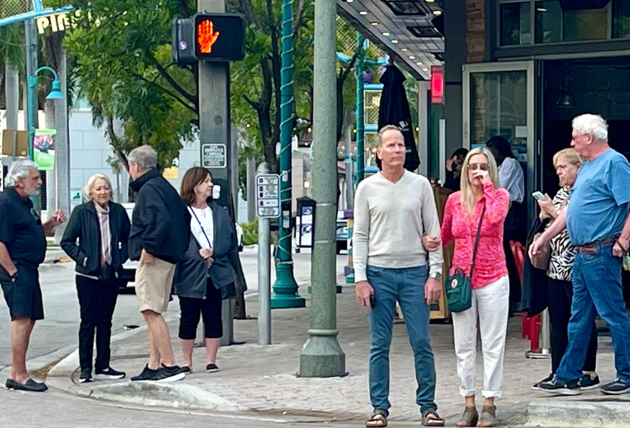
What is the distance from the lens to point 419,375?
8886 millimetres

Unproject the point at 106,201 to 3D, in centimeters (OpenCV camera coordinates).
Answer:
(-179, -11, 1170)

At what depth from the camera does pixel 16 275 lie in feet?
36.7

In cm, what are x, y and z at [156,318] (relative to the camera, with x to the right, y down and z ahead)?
(-130, 86, 1110)

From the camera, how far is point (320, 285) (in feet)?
35.6

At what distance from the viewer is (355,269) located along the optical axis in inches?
346

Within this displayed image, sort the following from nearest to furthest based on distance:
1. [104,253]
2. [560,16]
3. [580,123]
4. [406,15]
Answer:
[580,123], [104,253], [560,16], [406,15]

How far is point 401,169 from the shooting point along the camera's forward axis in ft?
28.9

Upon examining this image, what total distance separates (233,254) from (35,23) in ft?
99.3

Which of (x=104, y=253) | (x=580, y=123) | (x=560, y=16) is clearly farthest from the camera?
(x=560, y=16)

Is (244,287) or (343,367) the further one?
(244,287)

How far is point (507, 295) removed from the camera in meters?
8.91

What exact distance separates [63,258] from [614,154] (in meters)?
29.2

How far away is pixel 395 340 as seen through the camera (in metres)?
13.7

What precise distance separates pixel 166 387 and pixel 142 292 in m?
0.92

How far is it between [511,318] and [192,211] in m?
5.38

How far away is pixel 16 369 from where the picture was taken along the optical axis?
11529 mm

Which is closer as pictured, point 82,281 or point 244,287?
point 82,281

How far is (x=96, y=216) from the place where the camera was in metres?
11.5

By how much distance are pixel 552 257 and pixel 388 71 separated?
8.37 m

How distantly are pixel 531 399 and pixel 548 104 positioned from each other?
746cm

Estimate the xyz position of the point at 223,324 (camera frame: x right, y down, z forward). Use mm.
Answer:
(-900, 1087, 13313)
